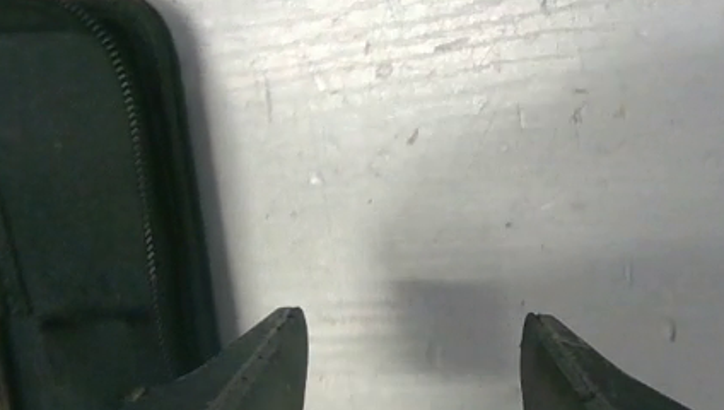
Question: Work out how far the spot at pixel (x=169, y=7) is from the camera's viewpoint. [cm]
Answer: Depth: 18.2 cm.

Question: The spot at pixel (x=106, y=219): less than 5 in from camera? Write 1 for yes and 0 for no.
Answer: 0

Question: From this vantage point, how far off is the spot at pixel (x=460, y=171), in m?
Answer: Roughly 0.166 m.

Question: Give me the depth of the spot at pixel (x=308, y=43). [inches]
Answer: About 6.8 in.

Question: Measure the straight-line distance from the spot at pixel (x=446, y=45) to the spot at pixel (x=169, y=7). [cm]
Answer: 6.7 cm or so.

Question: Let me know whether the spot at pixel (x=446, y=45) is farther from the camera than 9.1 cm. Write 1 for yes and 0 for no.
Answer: 1

